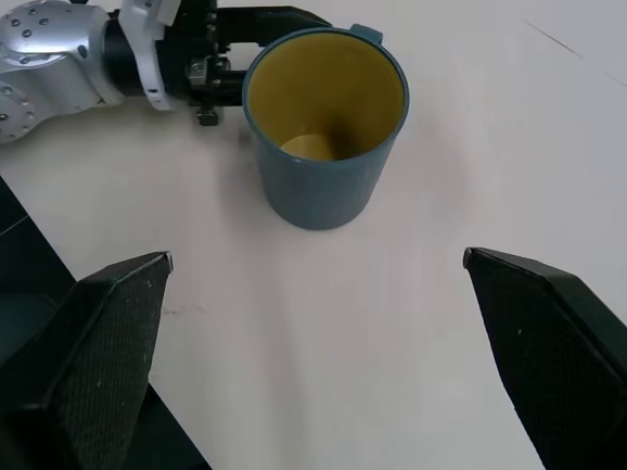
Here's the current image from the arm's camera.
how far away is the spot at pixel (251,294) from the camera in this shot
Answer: 25.2cm
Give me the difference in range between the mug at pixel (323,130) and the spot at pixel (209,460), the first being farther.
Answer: 5.9cm
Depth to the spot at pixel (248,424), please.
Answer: 22.6cm
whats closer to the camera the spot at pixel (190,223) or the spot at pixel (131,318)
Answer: the spot at pixel (131,318)
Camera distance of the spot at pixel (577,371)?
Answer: 6.7cm
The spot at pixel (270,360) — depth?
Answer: 23.8cm
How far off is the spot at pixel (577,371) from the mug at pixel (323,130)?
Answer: 23.2cm
